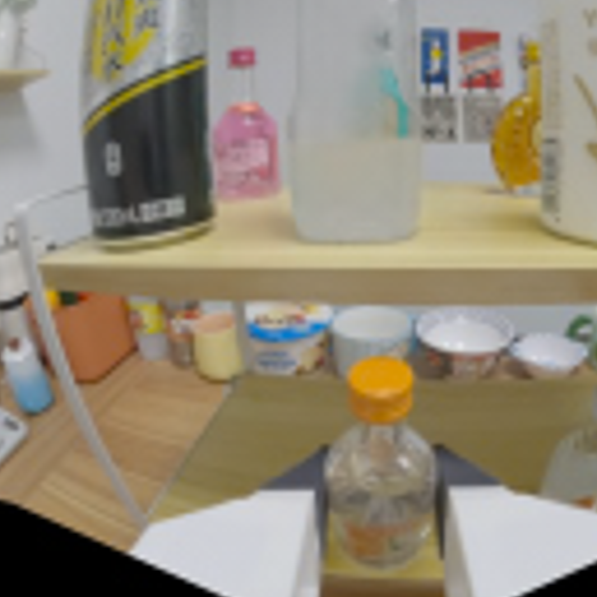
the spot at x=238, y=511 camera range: 9 centimetres
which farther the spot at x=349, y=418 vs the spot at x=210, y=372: the spot at x=210, y=372
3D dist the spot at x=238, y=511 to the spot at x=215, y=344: 54 centimetres
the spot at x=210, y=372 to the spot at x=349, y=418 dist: 39 centimetres
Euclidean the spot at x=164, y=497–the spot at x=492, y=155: 30 centimetres
